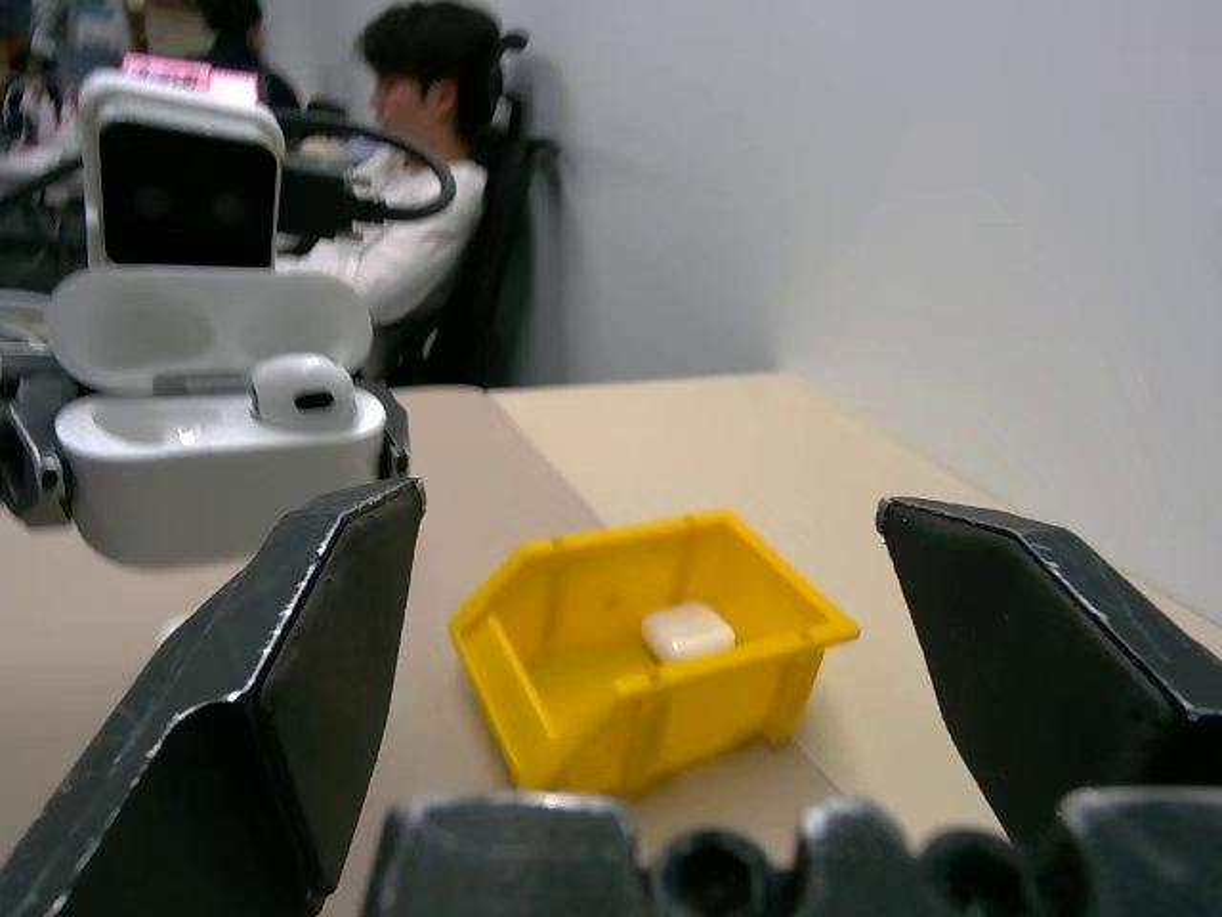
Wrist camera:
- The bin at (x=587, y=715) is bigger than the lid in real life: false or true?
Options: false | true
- true
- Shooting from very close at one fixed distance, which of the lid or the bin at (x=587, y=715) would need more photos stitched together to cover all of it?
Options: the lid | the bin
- the bin
